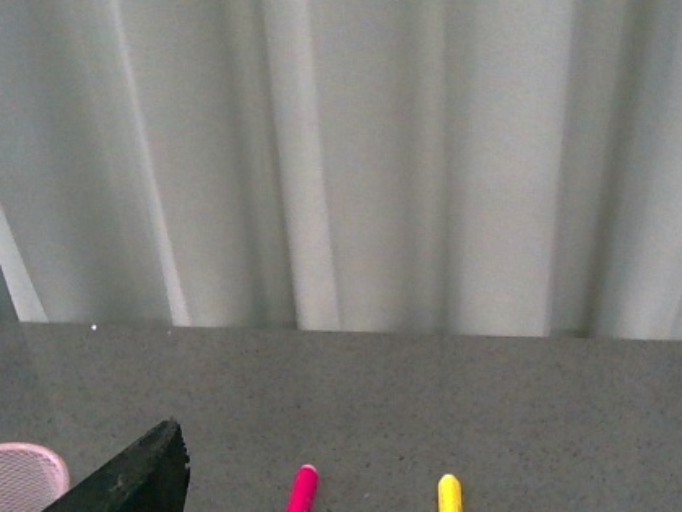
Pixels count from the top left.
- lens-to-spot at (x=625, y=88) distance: 54 cm.
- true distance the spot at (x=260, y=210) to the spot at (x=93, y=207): 17 cm.
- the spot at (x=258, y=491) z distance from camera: 46 cm.
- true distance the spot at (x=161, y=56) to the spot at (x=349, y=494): 38 cm.
